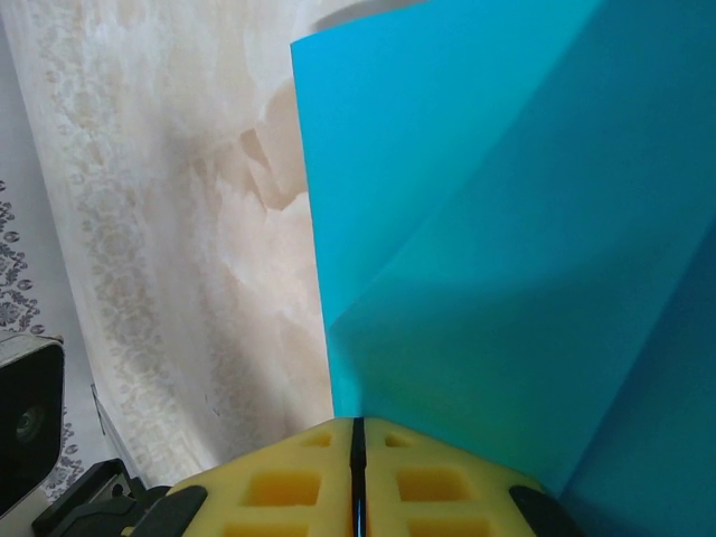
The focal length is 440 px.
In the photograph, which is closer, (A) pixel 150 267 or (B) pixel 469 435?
(B) pixel 469 435

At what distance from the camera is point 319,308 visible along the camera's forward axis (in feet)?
0.34

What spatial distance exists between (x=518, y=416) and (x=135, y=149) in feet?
0.62

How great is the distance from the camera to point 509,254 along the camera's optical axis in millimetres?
63

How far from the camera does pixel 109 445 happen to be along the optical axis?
23.37 inches

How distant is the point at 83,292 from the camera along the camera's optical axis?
1.427 ft

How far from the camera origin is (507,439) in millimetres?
70

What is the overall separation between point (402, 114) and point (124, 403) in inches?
16.26

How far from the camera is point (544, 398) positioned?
0.06 m

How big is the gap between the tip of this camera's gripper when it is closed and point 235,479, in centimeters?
3.4

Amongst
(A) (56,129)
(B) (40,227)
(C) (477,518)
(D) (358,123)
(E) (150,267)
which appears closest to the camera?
(C) (477,518)

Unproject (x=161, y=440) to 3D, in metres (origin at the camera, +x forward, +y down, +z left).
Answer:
(0.297, 0.113, 0.134)

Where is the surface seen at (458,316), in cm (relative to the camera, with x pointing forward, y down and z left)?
(7.2, 0.7, -1.6)

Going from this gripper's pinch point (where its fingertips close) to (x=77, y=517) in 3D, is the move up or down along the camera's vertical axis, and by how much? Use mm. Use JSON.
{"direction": "down", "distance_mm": 39}

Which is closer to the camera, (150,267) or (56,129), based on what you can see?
(150,267)

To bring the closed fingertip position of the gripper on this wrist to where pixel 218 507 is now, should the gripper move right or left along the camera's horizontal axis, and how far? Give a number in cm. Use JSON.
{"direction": "left", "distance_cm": 1.9}

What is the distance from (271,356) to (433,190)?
8.2 cm

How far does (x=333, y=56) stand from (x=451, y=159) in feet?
0.10

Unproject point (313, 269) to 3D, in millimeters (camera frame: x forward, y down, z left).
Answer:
(102, -1, 10)

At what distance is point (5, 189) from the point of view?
49.8 centimetres

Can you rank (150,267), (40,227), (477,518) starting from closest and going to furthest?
1. (477,518)
2. (150,267)
3. (40,227)

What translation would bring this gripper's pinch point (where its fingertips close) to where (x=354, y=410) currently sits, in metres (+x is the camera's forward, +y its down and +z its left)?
(0.003, -0.005, 0.002)

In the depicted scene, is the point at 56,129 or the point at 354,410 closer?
the point at 354,410

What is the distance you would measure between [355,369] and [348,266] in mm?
22

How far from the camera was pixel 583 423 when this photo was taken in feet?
0.20

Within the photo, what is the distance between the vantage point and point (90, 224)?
1.053ft

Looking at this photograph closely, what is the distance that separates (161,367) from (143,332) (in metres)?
0.03
